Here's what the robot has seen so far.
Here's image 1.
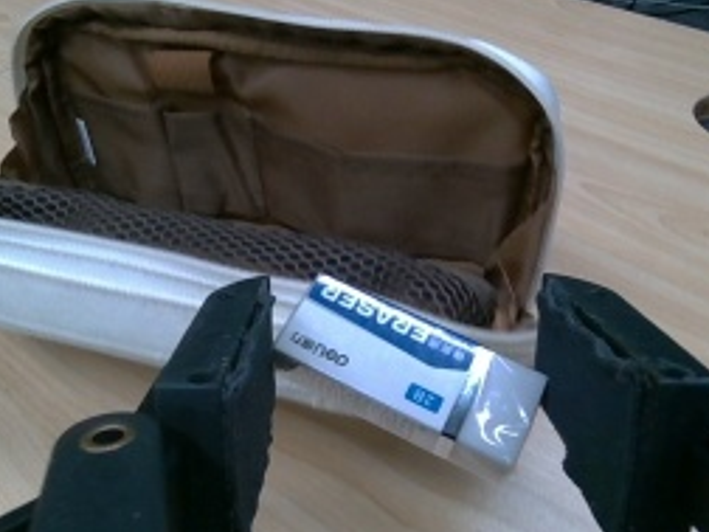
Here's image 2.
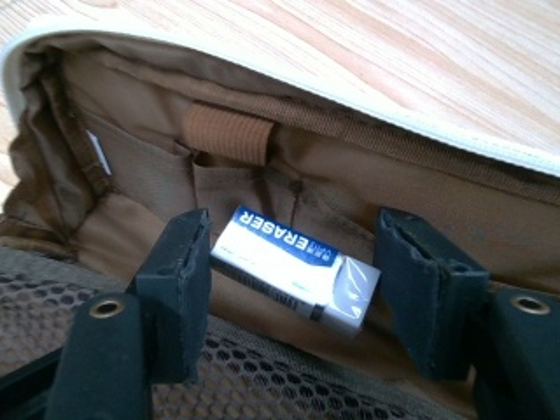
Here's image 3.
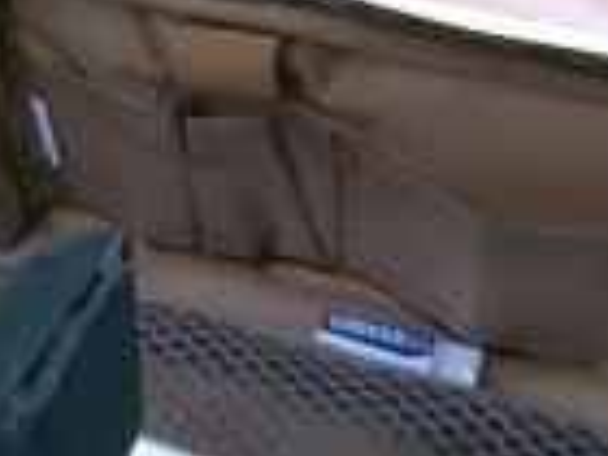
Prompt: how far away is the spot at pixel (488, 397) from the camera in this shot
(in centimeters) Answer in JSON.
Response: {"answer_cm": 18}

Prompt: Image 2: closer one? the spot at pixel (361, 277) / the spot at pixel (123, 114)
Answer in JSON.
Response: {"answer": "spot at pixel (361, 277)"}

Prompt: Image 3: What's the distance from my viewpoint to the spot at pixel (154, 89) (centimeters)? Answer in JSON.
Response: {"answer_cm": 22}

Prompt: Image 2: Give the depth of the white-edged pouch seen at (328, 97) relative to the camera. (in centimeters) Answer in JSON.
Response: {"answer_cm": 8}

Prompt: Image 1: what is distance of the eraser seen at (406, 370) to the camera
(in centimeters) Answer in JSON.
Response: {"answer_cm": 8}

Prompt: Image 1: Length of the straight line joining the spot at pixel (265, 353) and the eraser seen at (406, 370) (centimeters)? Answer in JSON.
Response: {"answer_cm": 2}

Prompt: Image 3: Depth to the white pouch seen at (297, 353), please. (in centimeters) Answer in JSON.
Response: {"answer_cm": 19}

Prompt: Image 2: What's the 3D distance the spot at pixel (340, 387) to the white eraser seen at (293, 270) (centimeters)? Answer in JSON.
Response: {"answer_cm": 4}

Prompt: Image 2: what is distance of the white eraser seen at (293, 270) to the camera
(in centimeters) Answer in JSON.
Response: {"answer_cm": 8}

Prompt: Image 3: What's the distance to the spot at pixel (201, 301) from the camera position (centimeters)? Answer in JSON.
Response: {"answer_cm": 26}

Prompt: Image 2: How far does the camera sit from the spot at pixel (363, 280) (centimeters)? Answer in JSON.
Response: {"answer_cm": 8}

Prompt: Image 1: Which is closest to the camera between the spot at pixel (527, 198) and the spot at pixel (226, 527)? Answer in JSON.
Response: {"answer": "spot at pixel (226, 527)"}

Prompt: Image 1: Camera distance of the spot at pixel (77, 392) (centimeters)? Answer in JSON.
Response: {"answer_cm": 23}

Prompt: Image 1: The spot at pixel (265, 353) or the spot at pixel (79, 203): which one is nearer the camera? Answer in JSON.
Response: {"answer": "spot at pixel (265, 353)"}

